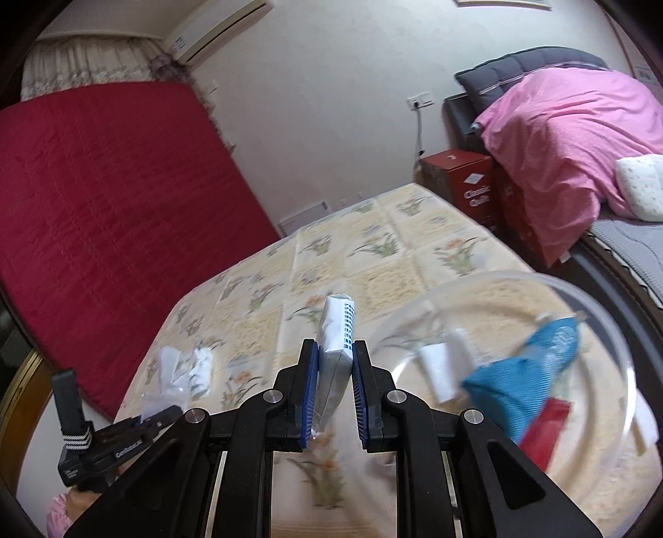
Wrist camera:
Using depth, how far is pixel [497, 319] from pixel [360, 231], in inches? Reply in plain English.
A string stretched from pixel [497, 319] to pixel [360, 231] would measure 12.4 in.
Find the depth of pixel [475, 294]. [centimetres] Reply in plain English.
Pixel [475, 294] is at a depth of 23.2 cm.
